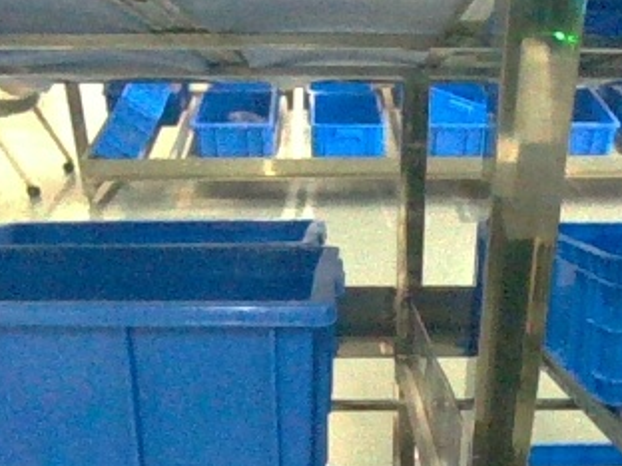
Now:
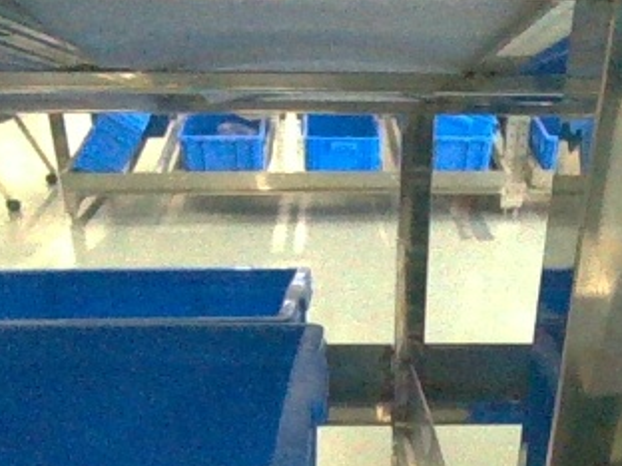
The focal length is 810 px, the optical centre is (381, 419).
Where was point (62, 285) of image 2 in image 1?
[113, 230]
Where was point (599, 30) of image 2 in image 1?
out of view
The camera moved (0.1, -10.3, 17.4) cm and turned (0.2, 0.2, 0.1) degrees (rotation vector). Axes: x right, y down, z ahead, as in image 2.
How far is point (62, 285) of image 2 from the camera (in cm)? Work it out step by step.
Match in image 1: (113, 230)
Lens distortion: small
With the camera's turn undone = (113, 230) rotated by (-0.2, -0.2, -0.1) degrees = (110, 233)
Shift in y = 233 − 285 = -52 px
Pixels from centre = 233 − 419 = -186 px
Depth = (focal length × move down − pixels from centre × move ahead) / shift = (810 × (-10.3) − (-186) × 17.4) / (-52) = (-8343 − (-3236.4)) / (-52) = -5106.6 / (-52) = 98.2 cm
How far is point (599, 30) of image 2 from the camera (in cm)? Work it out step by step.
Match in image 1: out of view, so can't triangulate
Depth by eye ≈ 20.7 cm
